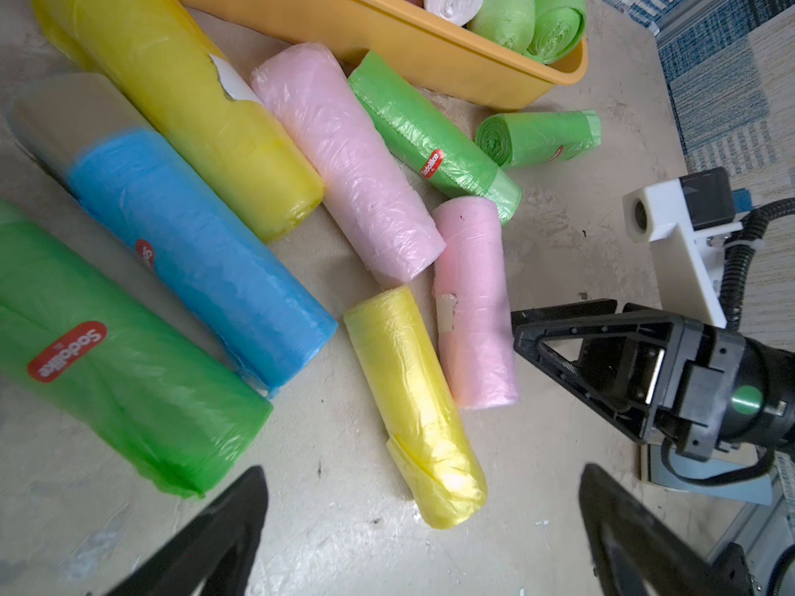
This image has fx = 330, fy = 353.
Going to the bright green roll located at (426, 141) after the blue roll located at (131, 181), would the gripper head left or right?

Right.

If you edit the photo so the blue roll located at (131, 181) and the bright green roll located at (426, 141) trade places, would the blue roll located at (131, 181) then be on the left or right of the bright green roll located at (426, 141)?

Right.

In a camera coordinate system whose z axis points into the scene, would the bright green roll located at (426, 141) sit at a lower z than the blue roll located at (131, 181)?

No.

